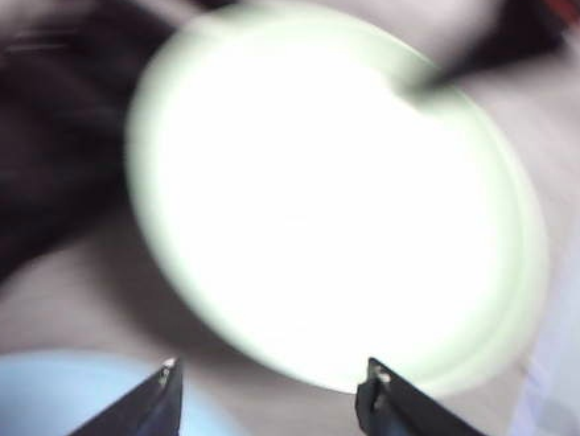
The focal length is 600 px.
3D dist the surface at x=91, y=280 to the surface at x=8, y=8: 22.3 centimetres
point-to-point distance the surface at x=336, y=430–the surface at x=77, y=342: 13.4 centimetres
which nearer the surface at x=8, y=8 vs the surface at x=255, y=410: the surface at x=255, y=410
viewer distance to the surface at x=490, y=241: 36.6 centimetres
